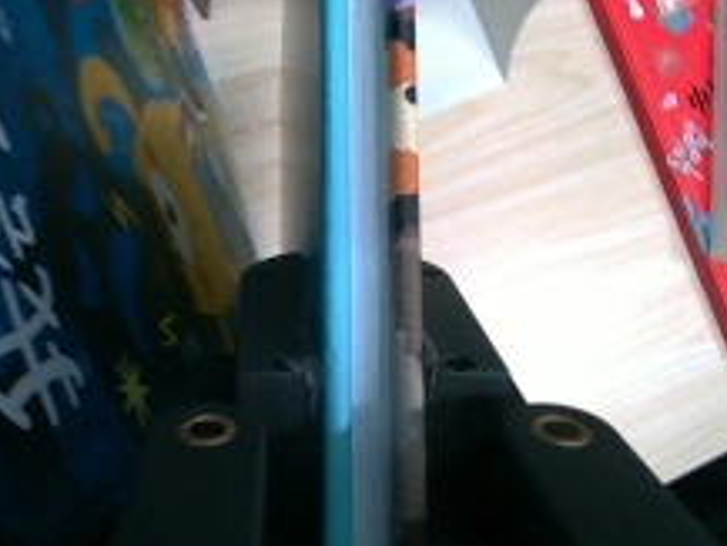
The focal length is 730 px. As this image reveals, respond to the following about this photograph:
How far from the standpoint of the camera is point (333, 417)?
0.075 m

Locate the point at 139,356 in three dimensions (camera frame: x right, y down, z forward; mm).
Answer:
(-58, 22, 184)

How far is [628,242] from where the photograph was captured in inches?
17.73

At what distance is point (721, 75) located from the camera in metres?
0.469

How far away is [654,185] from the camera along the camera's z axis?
462 millimetres

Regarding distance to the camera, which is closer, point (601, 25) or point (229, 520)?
point (229, 520)

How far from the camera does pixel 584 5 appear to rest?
0.456 m

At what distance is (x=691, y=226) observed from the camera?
45.9 cm

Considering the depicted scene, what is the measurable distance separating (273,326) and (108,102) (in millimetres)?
151

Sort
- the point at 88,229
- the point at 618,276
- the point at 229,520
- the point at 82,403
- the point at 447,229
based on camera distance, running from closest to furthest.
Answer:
the point at 229,520, the point at 82,403, the point at 88,229, the point at 447,229, the point at 618,276

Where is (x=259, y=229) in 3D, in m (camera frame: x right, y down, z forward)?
(-0.054, -0.022, 0.366)

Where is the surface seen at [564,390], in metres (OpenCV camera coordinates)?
(0.111, 0.066, 0.424)

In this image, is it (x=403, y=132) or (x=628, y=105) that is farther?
(x=628, y=105)

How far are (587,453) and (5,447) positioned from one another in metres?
0.092

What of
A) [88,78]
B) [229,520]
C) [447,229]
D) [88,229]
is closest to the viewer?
[229,520]

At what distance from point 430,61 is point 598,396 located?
21.2 cm

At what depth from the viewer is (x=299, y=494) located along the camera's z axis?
8.1cm

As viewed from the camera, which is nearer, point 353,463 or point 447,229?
point 353,463

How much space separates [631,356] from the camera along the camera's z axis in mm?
443

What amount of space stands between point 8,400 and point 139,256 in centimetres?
8.2

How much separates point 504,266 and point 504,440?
349mm

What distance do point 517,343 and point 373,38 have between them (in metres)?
0.351

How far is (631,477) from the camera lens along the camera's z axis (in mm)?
69
